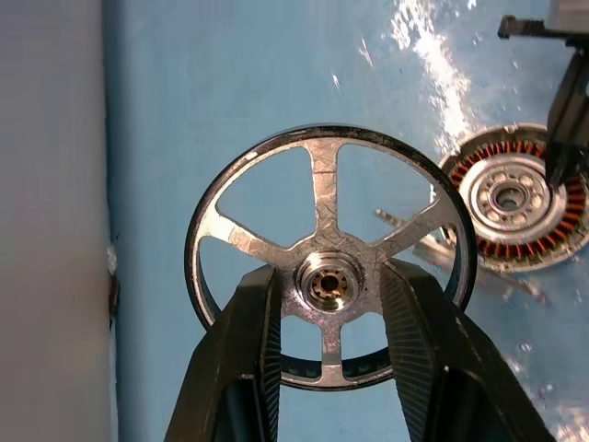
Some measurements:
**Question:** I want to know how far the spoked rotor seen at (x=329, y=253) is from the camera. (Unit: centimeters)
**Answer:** Looks like 9.6 cm.

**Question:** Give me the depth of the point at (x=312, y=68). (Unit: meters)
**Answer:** 0.371 m or so.

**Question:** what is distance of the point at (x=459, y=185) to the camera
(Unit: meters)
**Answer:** I'd estimate 0.251 m.

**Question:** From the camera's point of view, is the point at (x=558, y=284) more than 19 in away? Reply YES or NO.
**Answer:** NO

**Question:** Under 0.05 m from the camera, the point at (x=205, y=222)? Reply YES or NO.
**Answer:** NO

